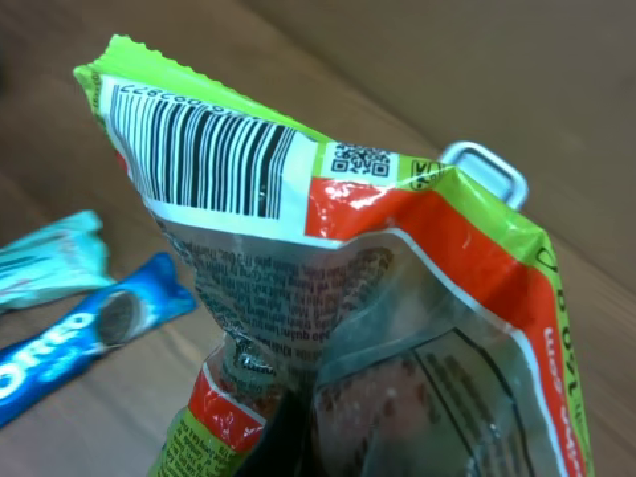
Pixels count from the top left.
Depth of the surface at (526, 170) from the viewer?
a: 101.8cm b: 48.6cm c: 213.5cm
b
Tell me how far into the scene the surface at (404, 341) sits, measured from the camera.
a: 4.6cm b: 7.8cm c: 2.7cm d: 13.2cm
b
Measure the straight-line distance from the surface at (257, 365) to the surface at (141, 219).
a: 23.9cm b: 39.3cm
b
